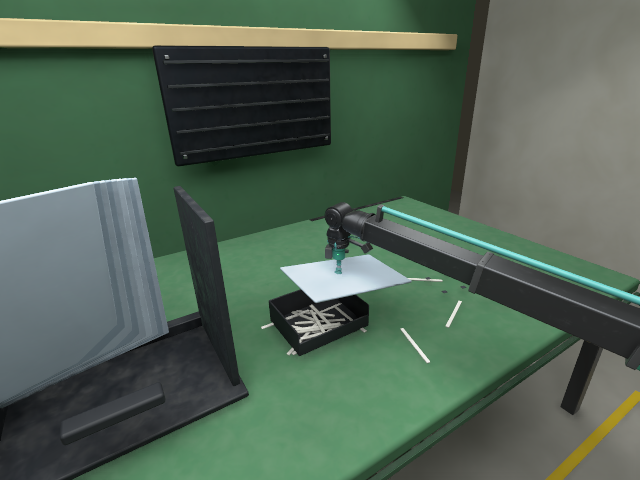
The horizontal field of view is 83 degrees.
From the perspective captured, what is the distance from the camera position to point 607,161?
2.496m

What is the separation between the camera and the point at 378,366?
109.2cm

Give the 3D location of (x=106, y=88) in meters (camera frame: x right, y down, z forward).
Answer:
(-1.034, -0.734, 1.741)

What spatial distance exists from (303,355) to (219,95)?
1369 millimetres

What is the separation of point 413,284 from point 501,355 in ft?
1.496

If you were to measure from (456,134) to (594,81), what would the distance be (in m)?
0.990

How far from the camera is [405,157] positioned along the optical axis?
2.936 m

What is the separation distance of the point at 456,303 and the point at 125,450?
114.2 centimetres

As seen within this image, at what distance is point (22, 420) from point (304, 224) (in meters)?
1.488

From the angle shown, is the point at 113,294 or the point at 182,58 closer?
the point at 113,294

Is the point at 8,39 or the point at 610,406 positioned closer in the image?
the point at 8,39

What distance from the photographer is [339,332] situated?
3.932 feet

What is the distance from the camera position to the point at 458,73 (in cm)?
292.1

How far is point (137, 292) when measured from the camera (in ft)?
3.327

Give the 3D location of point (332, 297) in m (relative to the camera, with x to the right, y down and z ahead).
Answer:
(0.034, 0.157, 0.981)

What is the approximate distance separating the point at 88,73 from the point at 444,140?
101.99 inches

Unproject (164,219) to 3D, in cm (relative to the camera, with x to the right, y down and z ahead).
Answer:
(-90.9, -12.0, 210.0)

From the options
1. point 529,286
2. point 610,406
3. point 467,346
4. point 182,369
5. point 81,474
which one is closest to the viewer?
point 529,286

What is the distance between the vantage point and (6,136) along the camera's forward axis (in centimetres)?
161.1

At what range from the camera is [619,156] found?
2.431 m

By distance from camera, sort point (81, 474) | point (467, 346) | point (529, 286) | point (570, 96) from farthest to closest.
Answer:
point (570, 96), point (467, 346), point (81, 474), point (529, 286)

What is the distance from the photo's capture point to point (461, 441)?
5.558ft

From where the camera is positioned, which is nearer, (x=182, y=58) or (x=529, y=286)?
(x=529, y=286)
